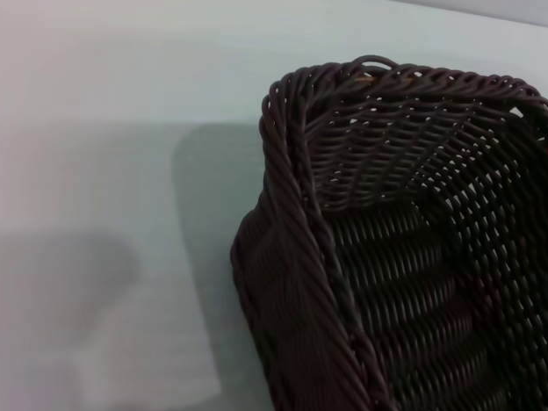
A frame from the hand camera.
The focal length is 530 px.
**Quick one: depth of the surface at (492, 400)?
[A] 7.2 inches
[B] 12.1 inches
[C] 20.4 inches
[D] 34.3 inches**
[B] 12.1 inches

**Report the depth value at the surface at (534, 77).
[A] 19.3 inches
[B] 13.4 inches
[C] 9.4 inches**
[A] 19.3 inches

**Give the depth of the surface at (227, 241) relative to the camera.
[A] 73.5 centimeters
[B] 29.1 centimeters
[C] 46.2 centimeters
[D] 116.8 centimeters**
[B] 29.1 centimeters

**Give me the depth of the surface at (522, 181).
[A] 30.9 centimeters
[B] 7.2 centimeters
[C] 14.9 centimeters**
[A] 30.9 centimeters

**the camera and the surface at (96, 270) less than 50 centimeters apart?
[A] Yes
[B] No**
[A] Yes

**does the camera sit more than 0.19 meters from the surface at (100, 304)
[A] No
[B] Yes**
[B] Yes

